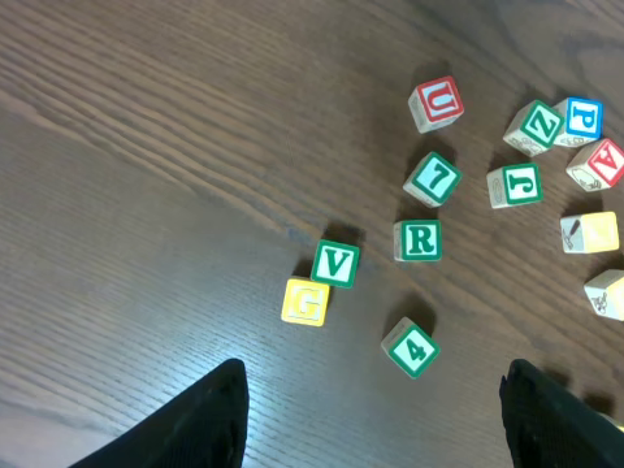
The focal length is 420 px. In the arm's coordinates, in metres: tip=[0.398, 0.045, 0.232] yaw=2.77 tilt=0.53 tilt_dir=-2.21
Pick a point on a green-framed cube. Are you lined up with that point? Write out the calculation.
Green-framed cube: pixel (338, 255)
Where the gripper would land: (325, 297)
Offset right in the picture ≈ 0.010 m
Offset up in the picture ≈ 0.031 m
Picture right, in the arm's axes = (cos(yaw), sin(yaw)) = (cos(2.77), sin(2.77)) = (-0.932, 0.363)
Picture up, in the arm's axes = (-sin(yaw), cos(yaw)) = (-0.363, -0.932)
Move = offset right · picture right + offset up · picture up = 0.010 · (-0.932, 0.363) + 0.031 · (-0.363, -0.932) = (-0.021, -0.025) m
Target = tip + move = (0.398, 0.045) + (-0.021, -0.025) = (0.377, 0.020) m
Distance to move = √((-0.021)² + (-0.025)²) = 0.033 m
Lined up (within 0.02 m)? 0.033 ≥ 0.02, so no
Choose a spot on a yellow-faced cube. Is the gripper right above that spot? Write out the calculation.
Yellow-faced cube: pixel (304, 303)
Where the gripper would land: (325, 297)
Offset right in the picture ≈ -0.014 m
Offset up in the picture ≈ -0.005 m
Picture right, in the arm's axes = (cos(yaw), sin(yaw)) = (cos(2.77), sin(2.77)) = (-0.932, 0.363)
Picture up, in the arm's axes = (-sin(yaw), cos(yaw)) = (-0.363, -0.932)
Move = offset right · picture right + offset up · picture up = -0.014 · (-0.932, 0.363) + (-0.005) · (-0.363, -0.932) = (0.015, 0.000) m
Target = tip + move = (0.398, 0.045) + (0.015, 0.000) = (0.413, 0.045) m
Distance to move = √(0.015² + 0.000²) = 0.015 m
Lined up (within 0.02 m)? 0.015 < 0.02, so yes
